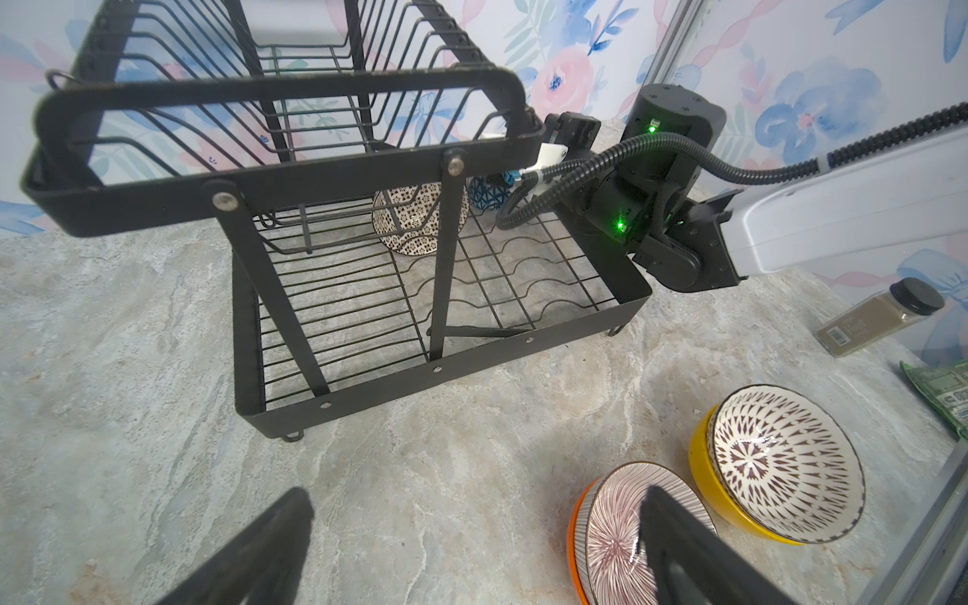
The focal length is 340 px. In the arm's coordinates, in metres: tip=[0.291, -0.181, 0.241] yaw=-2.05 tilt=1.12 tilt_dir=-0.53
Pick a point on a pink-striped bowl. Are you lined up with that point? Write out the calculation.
Pink-striped bowl: at (618, 535)
Spot straight below the gripper: (439, 560)
Error right in the image ≈ 0.145 m
Error up in the image ≈ 0.013 m
Image right, in the arm's axes = (cos(yaw), sin(yaw)) = (cos(-2.05), sin(-2.05)) = (-0.461, -0.887)
Image up, in the arm's axes = (-sin(yaw), cos(yaw)) = (0.887, -0.461)
Move = error right * image right + error up * image up = 0.145 * (-0.461, -0.887) + 0.013 * (0.887, -0.461) = (-0.055, -0.135) m
Target = tip + move = (0.291, -0.181) + (-0.055, -0.135) = (0.236, -0.316) m
Length of the move = sqrt((-0.055)^2 + (-0.135)^2) = 0.146 m
Lined up (within 0.02 m)? 0.146 >= 0.02, so no
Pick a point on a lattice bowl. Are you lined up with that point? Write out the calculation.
Lattice bowl: at (780, 460)
Spot straight below the gripper: (439, 560)
Error right in the image ≈ 0.314 m
Error up in the image ≈ 0.068 m
Image right, in the arm's axes = (cos(yaw), sin(yaw)) = (cos(-2.05), sin(-2.05)) = (-0.461, -0.887)
Image up, in the arm's axes = (-sin(yaw), cos(yaw)) = (0.887, -0.461)
Move = error right * image right + error up * image up = 0.314 * (-0.461, -0.887) + 0.068 * (0.887, -0.461) = (-0.084, -0.310) m
Target = tip + move = (0.291, -0.181) + (-0.084, -0.310) = (0.207, -0.491) m
Length of the move = sqrt((-0.084)^2 + (-0.310)^2) = 0.321 m
Lined up (within 0.02 m)? 0.321 >= 0.02, so no
